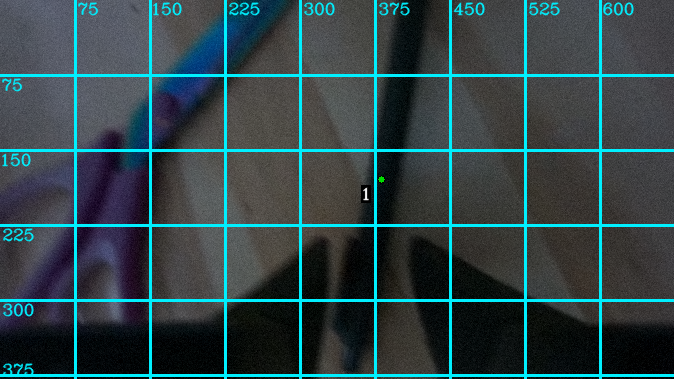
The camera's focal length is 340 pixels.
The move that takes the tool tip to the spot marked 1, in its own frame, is 0.3 cm to the right, 2.3 cm up and 0.5 cm forward.
